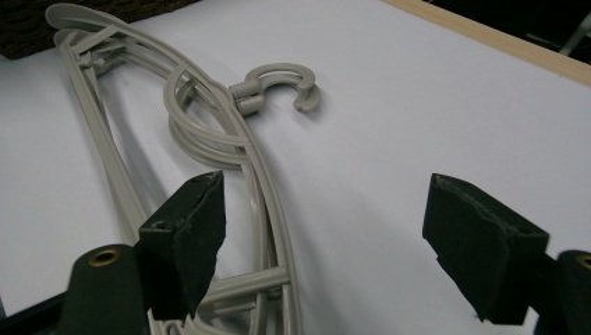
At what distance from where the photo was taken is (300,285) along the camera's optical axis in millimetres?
187

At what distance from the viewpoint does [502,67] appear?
1.079 feet

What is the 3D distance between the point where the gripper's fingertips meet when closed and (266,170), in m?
0.10

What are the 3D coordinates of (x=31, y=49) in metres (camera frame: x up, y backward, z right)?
(0.131, -0.334, -0.293)

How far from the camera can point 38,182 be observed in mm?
236

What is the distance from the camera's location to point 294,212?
219 millimetres

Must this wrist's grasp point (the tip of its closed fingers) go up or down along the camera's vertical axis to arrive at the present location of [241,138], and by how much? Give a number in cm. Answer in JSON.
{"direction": "up", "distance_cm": 2.8}

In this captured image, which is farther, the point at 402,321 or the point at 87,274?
the point at 402,321

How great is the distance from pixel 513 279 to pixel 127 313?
0.08 meters

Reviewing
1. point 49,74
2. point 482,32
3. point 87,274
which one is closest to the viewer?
point 87,274

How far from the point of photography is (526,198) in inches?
8.89

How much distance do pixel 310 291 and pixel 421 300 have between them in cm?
6.7

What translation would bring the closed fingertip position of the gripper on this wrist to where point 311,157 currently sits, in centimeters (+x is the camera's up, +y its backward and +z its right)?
(1.5, -13.8, 0.5)

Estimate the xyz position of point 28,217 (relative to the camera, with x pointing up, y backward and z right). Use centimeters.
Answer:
(-3.6, -21.7, -19.3)

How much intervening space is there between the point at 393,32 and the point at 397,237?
278mm

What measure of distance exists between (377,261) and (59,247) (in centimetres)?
21.3

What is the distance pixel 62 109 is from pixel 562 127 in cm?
46.3

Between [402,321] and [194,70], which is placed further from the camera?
[194,70]

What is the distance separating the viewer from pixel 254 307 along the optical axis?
164mm

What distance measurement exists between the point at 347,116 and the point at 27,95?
1.033 feet

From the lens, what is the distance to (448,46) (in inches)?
13.98

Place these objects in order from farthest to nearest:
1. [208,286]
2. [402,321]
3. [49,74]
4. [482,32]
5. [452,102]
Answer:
1. [482,32]
2. [49,74]
3. [452,102]
4. [402,321]
5. [208,286]

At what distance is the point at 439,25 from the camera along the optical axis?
411 millimetres

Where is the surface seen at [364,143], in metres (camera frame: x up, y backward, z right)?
(0.021, -0.260, 0.059)

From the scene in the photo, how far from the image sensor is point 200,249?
0.08 m

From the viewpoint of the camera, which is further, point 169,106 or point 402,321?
point 169,106

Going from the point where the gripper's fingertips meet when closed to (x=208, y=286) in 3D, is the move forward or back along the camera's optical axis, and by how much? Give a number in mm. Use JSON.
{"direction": "back", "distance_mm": 29}
